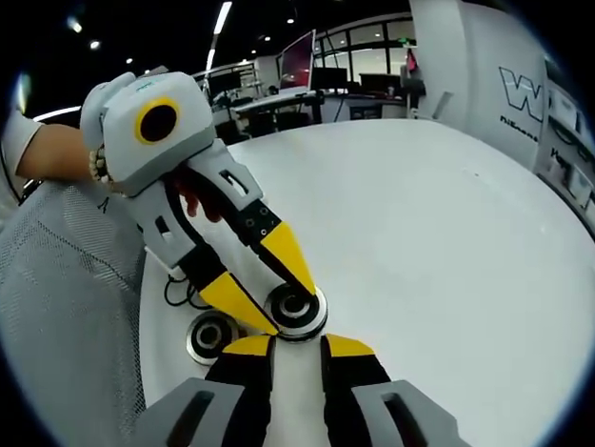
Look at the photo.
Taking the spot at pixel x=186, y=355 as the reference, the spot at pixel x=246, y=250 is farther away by 8.3 cm.
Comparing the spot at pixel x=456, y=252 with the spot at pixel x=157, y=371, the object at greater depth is the spot at pixel x=456, y=252.
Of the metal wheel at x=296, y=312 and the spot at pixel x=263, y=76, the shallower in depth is the metal wheel at x=296, y=312.
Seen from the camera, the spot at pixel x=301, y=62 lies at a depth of 53.7 cm.
